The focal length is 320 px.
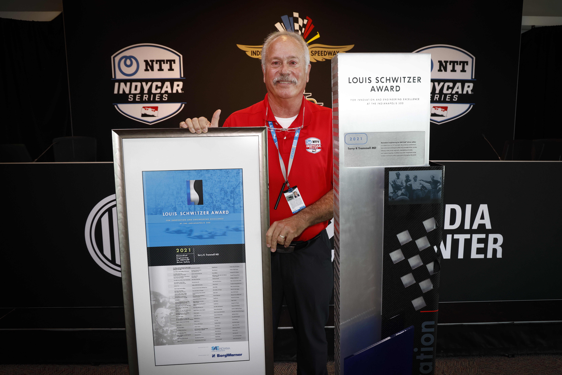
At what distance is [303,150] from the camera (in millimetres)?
1221

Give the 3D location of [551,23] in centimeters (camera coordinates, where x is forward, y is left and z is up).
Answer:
(550, -468, 284)

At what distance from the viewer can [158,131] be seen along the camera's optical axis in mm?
805

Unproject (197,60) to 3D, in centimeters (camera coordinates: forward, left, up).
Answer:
(430, 113, 173)

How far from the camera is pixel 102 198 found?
1664mm

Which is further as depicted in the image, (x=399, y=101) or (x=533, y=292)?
(x=533, y=292)

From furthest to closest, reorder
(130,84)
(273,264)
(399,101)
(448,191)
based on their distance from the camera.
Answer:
1. (130,84)
2. (448,191)
3. (273,264)
4. (399,101)

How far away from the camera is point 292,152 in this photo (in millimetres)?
1192

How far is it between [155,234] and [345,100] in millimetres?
595

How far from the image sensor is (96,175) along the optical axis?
65.3 inches

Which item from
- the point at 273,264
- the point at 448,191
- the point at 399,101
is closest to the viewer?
the point at 399,101

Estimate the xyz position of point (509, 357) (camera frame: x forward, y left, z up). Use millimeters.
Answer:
(1744, -1255, -933)

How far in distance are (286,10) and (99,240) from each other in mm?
3775

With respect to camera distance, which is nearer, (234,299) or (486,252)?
(234,299)

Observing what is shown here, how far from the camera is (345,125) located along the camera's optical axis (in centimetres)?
76

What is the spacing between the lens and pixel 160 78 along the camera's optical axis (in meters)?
4.30

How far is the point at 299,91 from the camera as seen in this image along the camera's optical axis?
123cm

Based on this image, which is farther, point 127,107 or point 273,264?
point 127,107

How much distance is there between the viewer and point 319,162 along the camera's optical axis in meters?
1.23

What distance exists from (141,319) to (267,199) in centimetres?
47

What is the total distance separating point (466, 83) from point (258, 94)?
298 cm

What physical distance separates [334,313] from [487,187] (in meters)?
1.26

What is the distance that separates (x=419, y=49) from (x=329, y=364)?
13.9ft
